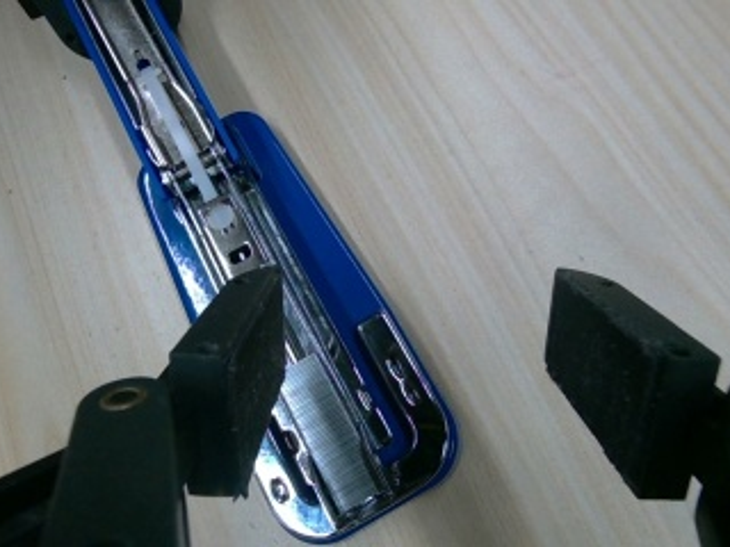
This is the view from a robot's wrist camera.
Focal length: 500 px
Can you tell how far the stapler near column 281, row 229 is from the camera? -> 5.7 inches.
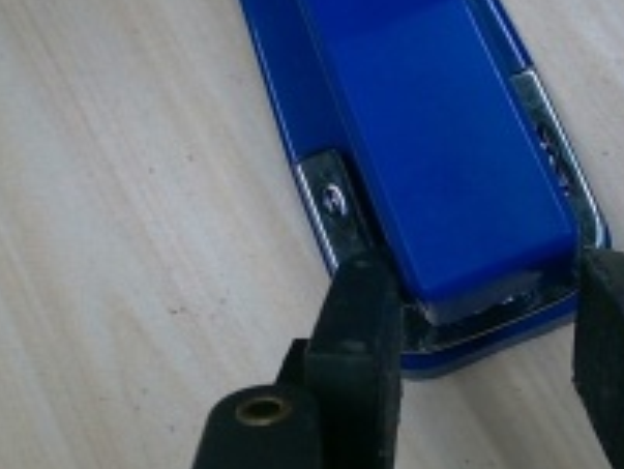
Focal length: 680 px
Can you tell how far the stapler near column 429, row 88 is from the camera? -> 4.1 inches.
